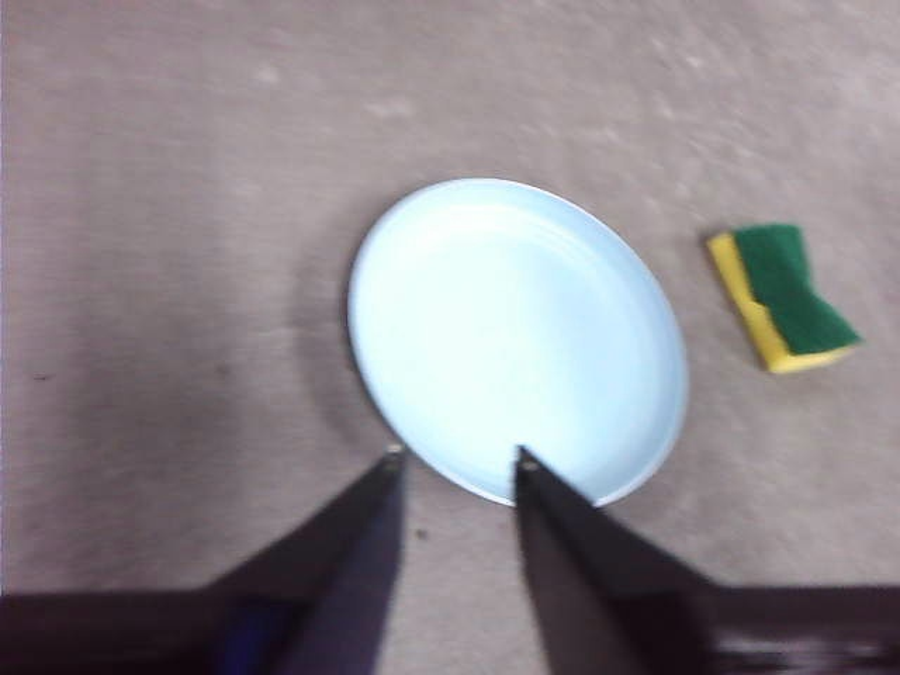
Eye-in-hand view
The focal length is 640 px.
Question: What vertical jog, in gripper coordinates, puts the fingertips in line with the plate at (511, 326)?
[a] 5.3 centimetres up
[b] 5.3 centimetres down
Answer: [b]

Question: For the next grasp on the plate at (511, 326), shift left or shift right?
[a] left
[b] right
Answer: [b]

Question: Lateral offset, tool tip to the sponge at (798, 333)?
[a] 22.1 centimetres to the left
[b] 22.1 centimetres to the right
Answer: [b]

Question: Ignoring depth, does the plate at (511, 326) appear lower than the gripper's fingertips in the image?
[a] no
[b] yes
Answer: [a]

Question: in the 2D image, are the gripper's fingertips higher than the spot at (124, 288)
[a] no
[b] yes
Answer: [a]

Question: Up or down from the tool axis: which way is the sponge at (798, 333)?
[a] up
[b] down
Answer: [b]

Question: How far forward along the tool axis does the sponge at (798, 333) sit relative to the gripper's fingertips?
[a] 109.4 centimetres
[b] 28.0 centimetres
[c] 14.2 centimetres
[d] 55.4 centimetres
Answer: [b]

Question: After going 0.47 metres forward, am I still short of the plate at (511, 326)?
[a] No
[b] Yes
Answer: [a]

